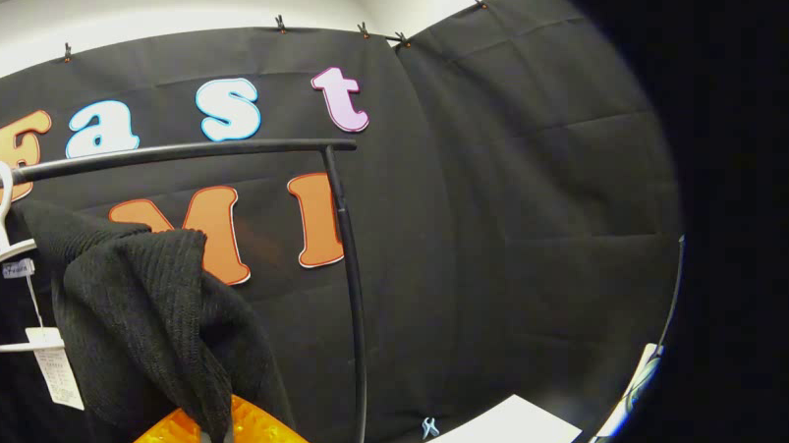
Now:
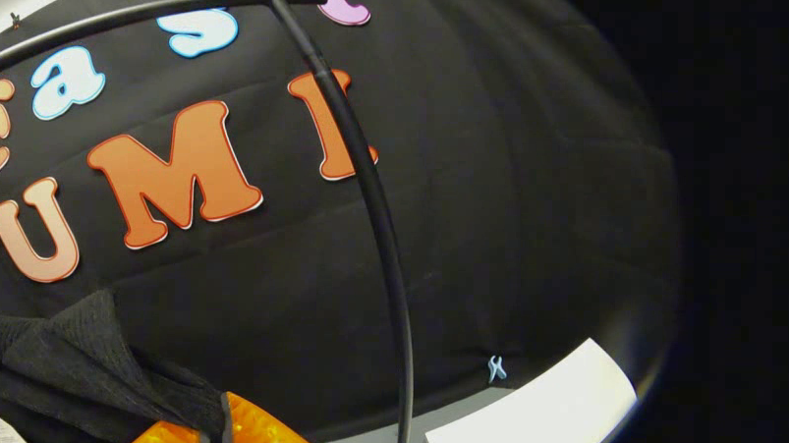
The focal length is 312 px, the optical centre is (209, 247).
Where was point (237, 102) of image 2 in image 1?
[245, 191]
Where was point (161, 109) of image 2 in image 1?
[182, 184]
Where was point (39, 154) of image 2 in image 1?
[63, 196]
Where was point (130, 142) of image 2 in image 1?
[150, 208]
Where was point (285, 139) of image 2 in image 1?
[276, 229]
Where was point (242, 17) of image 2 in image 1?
[265, 113]
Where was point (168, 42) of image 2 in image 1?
[200, 123]
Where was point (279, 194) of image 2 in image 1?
[263, 274]
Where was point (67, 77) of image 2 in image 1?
[104, 129]
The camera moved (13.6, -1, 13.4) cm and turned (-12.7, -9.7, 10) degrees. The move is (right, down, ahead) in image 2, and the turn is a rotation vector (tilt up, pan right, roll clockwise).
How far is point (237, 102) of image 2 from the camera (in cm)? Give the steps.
Same point in image 1: (245, 191)
Lens distortion: too large to triangulate
Estimated depth ≈ 67.7 cm
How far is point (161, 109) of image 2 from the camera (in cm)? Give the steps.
Same point in image 1: (182, 184)
Lens distortion: too large to triangulate
Estimated depth ≈ 69.3 cm
